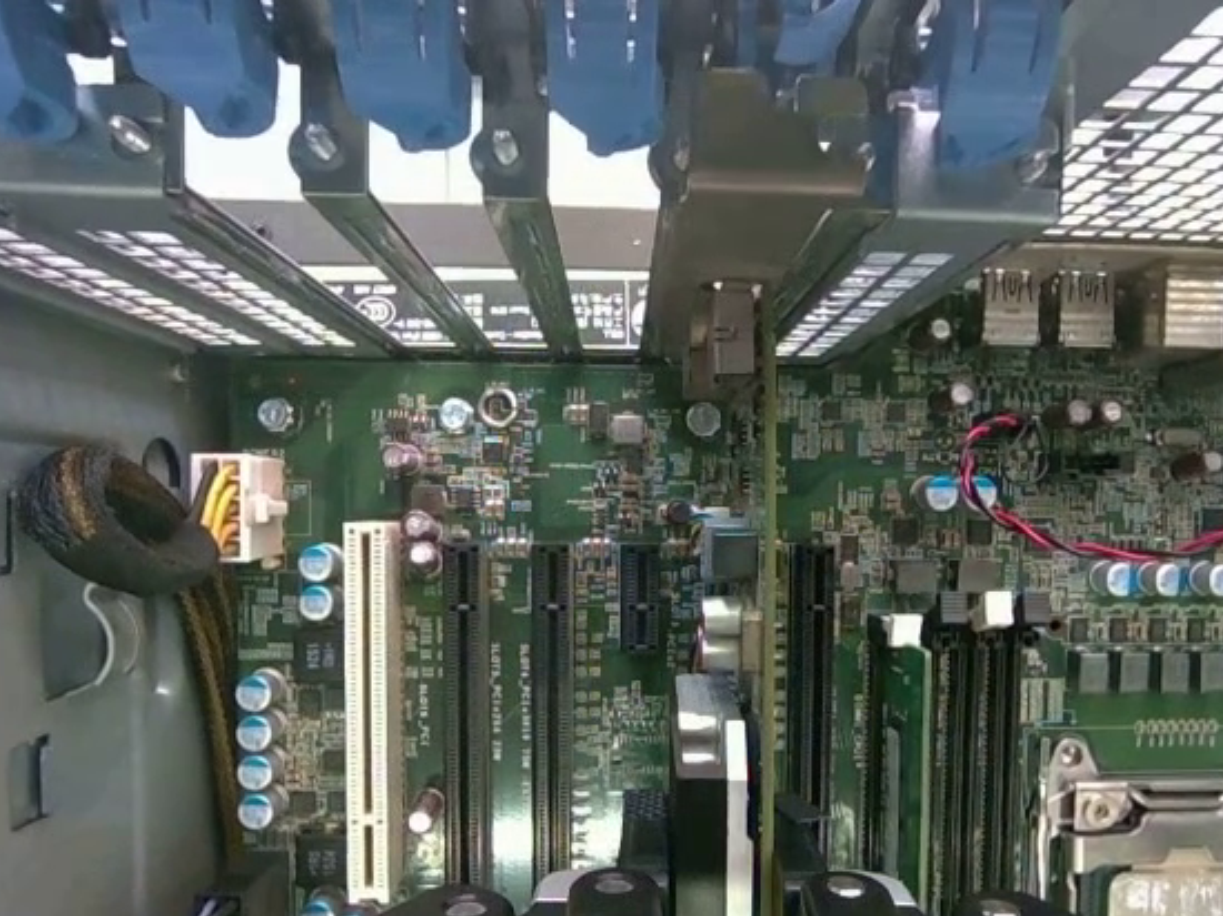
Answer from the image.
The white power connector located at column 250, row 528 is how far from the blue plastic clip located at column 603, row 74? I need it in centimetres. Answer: Around 13.3 cm
